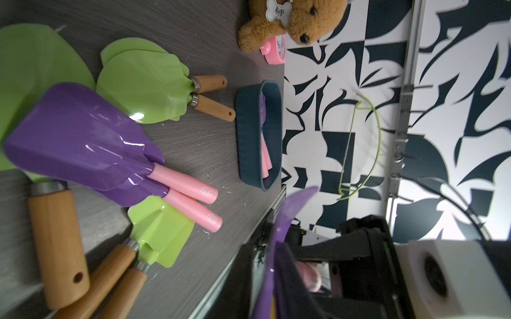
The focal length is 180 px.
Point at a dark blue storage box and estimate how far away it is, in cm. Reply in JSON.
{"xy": [249, 93], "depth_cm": 36.3}
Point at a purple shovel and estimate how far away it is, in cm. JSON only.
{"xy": [77, 141], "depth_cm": 13.3}
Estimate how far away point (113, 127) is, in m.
0.157
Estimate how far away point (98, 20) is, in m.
0.159
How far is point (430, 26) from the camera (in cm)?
58.7
